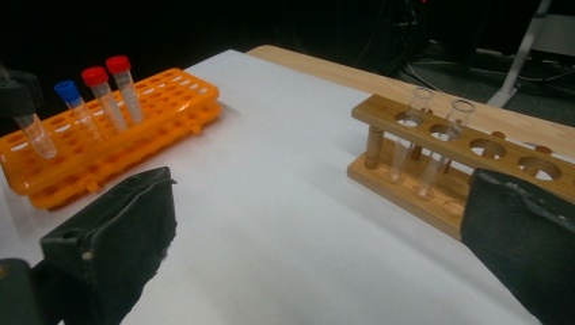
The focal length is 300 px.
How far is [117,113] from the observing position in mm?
325

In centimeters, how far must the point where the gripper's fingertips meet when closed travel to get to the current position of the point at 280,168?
22.5

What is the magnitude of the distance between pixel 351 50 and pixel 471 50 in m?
0.58

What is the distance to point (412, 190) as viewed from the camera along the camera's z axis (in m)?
0.28

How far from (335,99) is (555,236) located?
391mm

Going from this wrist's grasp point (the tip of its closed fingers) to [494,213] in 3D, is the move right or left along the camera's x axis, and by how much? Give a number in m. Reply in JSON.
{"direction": "right", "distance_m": 0.044}

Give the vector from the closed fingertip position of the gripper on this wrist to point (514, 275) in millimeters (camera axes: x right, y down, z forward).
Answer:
(46, 21, -42)

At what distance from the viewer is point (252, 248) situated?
0.26m

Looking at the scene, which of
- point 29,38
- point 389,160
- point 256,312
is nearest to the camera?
point 256,312

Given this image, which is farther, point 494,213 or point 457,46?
point 457,46

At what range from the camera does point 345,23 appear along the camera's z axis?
147.3 centimetres

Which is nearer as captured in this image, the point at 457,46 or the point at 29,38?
the point at 29,38

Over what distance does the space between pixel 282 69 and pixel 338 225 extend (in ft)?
1.14

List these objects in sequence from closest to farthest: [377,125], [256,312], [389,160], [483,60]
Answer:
1. [256,312]
2. [377,125]
3. [389,160]
4. [483,60]

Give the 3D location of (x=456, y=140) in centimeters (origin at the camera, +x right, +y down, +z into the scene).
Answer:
(12.4, -1.6, 21.5)

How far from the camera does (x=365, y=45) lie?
59.20 inches

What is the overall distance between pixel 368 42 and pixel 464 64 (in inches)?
20.20

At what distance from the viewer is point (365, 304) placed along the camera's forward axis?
21.8 centimetres

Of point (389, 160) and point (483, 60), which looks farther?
point (483, 60)

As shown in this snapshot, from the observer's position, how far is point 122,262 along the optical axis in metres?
0.07

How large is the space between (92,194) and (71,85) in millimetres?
122

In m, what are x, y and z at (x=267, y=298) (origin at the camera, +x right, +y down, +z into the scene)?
(-0.015, 0.106, 0.227)

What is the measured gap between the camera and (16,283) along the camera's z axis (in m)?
0.05

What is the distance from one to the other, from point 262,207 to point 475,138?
192 millimetres

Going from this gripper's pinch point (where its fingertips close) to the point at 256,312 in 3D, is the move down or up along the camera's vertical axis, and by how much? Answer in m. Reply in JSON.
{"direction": "down", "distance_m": 0.106}

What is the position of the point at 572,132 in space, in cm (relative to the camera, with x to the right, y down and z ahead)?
(35.7, -3.7, 36.6)

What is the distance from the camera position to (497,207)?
74 millimetres
